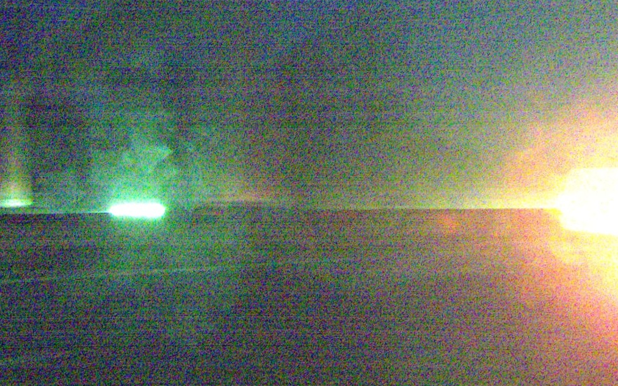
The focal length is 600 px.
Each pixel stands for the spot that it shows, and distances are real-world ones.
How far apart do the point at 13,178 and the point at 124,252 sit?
97.9 ft

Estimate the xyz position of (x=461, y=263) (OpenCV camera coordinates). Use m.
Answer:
(2.66, 1.18, 11.04)

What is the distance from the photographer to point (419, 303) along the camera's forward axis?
24.7ft

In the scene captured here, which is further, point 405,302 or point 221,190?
point 221,190

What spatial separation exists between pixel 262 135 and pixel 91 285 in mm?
6434

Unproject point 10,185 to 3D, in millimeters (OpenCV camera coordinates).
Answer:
(-18515, -460, 35341)

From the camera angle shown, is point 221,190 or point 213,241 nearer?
point 213,241

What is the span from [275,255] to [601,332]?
6132 millimetres

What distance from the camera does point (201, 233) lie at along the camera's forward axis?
1115 cm

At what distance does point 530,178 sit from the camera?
45.8ft

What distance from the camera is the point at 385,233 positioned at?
45.4ft

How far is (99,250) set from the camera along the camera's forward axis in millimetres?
9793

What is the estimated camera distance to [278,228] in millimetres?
12163

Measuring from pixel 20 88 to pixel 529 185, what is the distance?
105 ft

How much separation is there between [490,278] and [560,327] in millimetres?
3087

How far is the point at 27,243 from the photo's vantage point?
361 inches

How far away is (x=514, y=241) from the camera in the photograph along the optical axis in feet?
47.3

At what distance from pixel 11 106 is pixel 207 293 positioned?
33.2 metres

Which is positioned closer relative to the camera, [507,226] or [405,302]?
[405,302]

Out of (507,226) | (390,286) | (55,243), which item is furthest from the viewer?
(507,226)

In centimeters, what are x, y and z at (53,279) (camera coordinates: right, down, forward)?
(-359, 118, 811)

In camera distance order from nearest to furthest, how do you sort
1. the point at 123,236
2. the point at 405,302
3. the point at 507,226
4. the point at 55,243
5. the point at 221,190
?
the point at 405,302 < the point at 55,243 < the point at 123,236 < the point at 221,190 < the point at 507,226

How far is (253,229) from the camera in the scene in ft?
39.0
